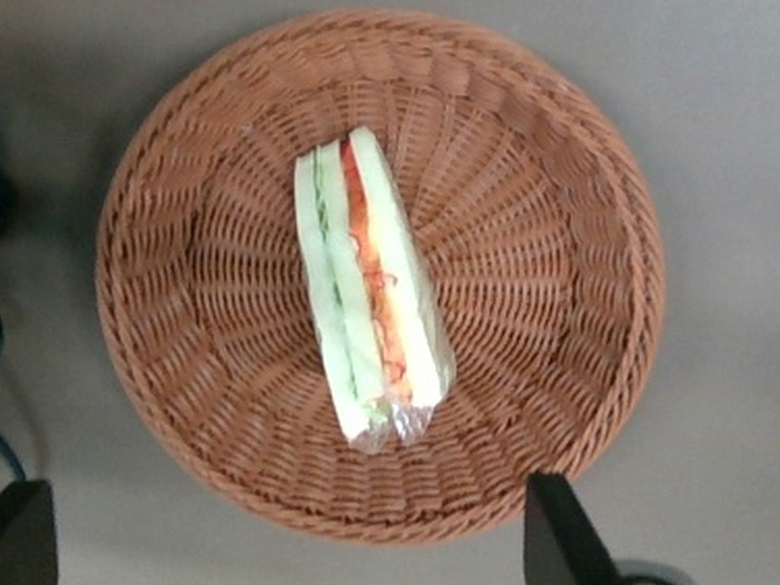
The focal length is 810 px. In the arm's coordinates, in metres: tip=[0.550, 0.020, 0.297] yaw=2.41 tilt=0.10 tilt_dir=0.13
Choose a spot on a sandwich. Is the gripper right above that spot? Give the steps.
Sandwich: pixel (386, 357)
Spot straight below the gripper: (397, 217)
Gap right in the image ~ -0.002 m
Gap up in the image ~ -0.053 m
Image right, in the arm's axes = (cos(yaw), sin(yaw)) = (cos(2.41), sin(2.41)) = (-0.744, 0.668)
Image up, in the arm's axes = (-sin(yaw), cos(yaw)) = (-0.668, -0.744)
Move = gap right * image right + gap up * image up = -0.002 * (-0.744, 0.668) + (-0.053) * (-0.668, -0.744) = (0.037, 0.038) m
Target = tip + move = (0.550, 0.020) + (0.037, 0.038) = (0.587, 0.058) m
Distance to move = sqrt(0.037**2 + 0.038**2) = 0.053 m
Lined up (within 0.02 m)? 0.053 >= 0.02, so no
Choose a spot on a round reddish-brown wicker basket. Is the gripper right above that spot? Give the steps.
Round reddish-brown wicker basket: pixel (521, 185)
Spot straight below the gripper: (397, 217)
Gap right in the image ~ 0.065 m
Gap up in the image ~ 0.006 m
Image right, in the arm's axes = (cos(yaw), sin(yaw)) = (cos(2.41), sin(2.41)) = (-0.744, 0.668)
Image up, in the arm's axes = (-sin(yaw), cos(yaw)) = (-0.668, -0.744)
Move = gap right * image right + gap up * image up = 0.065 * (-0.744, 0.668) + 0.006 * (-0.668, -0.744) = (-0.052, 0.039) m
Target = tip + move = (0.550, 0.020) + (-0.052, 0.039) = (0.498, 0.059) m
Distance to move = sqrt((-0.052)**2 + 0.039**2) = 0.065 m
Lined up (within 0.02 m)? 0.065 >= 0.02, so no
